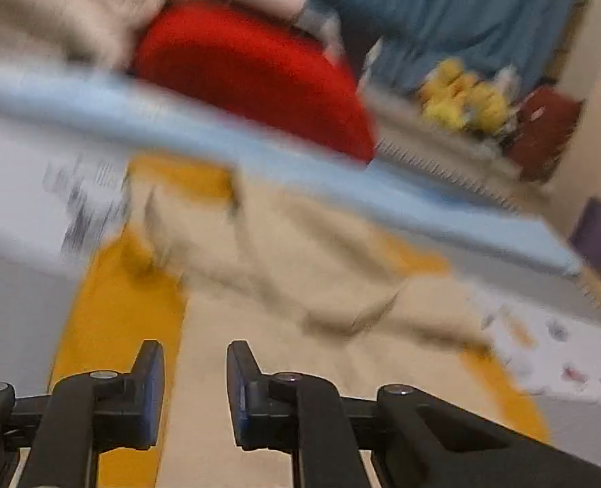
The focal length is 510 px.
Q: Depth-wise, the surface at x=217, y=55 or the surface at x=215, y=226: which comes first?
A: The surface at x=215, y=226.
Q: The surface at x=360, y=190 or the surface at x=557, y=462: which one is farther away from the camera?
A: The surface at x=360, y=190.
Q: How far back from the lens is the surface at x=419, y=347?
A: 25.1 inches.
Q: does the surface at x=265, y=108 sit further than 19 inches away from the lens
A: Yes.
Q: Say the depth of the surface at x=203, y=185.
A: 29.0 inches.
